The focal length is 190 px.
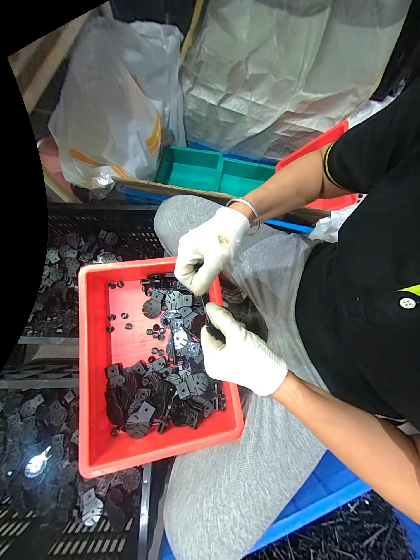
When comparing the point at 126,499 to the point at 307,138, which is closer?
the point at 126,499

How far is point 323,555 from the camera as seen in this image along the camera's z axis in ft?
1.256

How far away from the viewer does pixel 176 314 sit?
42.4 cm

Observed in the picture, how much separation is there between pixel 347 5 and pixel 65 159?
36.32 inches

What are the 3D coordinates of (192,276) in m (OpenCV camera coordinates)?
(-0.023, -0.004, 0.243)

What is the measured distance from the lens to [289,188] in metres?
0.287

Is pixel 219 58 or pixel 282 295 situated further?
pixel 219 58

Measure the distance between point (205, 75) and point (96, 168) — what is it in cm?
52.9

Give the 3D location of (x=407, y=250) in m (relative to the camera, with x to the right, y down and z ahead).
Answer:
(0.194, -0.029, 0.185)

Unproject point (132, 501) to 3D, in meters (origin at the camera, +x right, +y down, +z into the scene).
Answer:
(-0.189, 0.537, 0.457)

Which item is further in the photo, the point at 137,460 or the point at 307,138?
the point at 307,138

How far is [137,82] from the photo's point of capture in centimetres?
62.7

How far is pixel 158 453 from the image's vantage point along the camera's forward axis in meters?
0.307

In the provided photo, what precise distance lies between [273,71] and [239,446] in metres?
1.041

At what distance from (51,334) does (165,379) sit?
17.37 inches

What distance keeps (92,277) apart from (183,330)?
0.221m

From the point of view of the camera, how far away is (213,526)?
0.805 ft

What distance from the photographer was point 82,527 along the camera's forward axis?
0.430 metres

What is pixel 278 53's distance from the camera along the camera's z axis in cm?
61.7

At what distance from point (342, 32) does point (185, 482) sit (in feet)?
3.825

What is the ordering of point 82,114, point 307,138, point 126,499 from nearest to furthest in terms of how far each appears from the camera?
point 126,499, point 82,114, point 307,138

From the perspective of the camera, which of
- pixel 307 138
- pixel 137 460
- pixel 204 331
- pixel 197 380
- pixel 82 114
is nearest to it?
pixel 204 331

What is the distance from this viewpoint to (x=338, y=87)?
2.033ft
